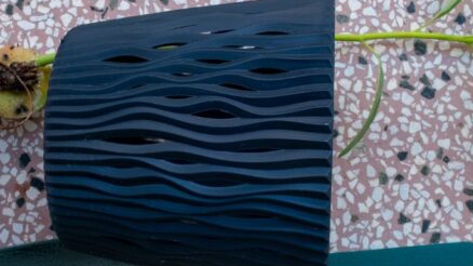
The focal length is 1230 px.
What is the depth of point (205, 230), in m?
0.546
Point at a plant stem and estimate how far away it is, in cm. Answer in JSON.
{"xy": [353, 38], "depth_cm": 63.1}
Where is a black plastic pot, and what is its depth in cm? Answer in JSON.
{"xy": [200, 141], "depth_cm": 54.1}
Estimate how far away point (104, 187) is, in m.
0.553
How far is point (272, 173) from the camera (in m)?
0.535
